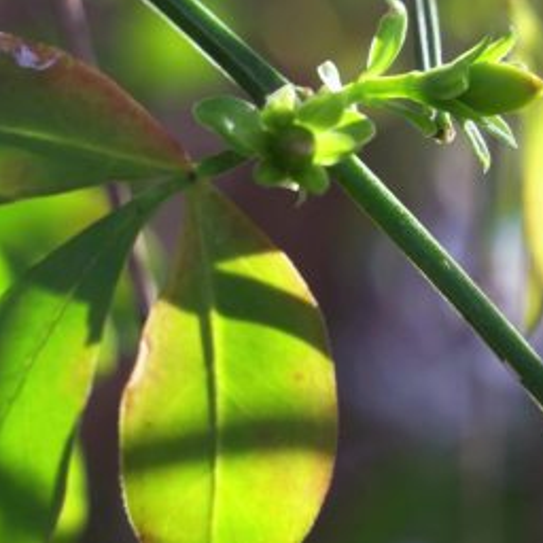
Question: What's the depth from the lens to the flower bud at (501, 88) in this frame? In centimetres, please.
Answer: 25.3 centimetres, roughly.

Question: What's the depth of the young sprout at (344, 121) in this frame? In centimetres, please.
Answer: 25.5 centimetres, roughly.

